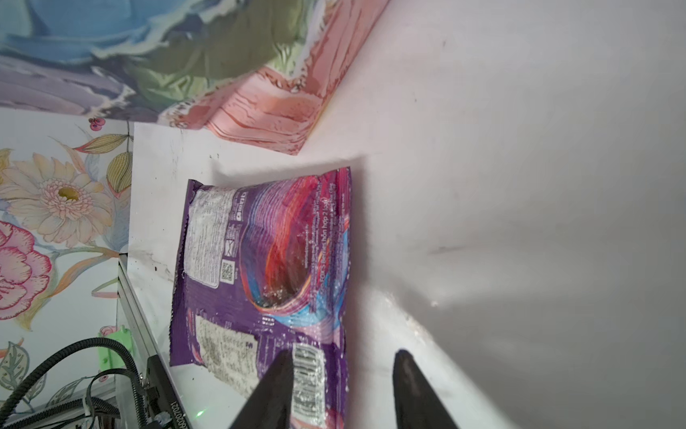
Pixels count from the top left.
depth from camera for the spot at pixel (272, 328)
137 mm
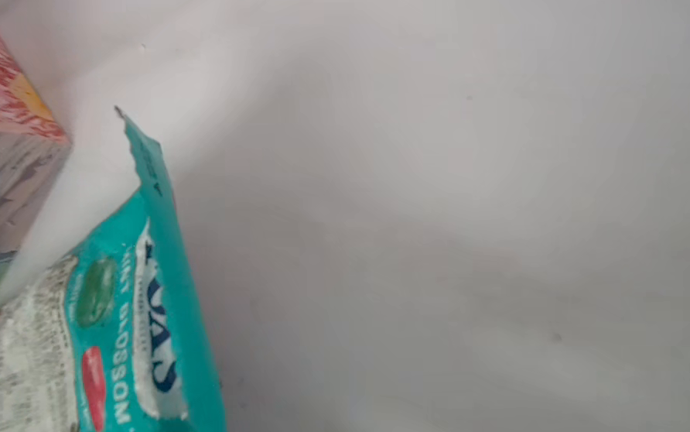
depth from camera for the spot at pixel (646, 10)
111 mm
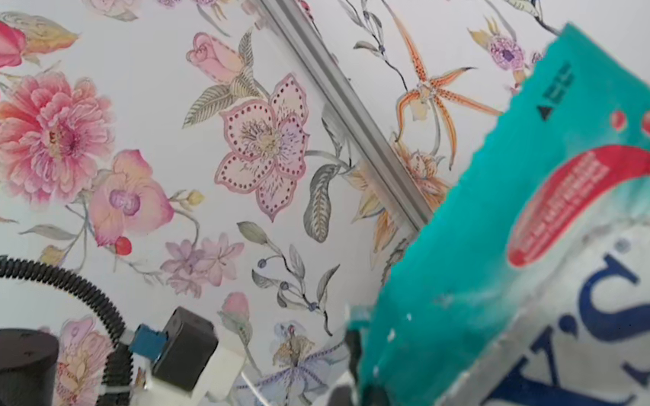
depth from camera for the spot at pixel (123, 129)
597 mm
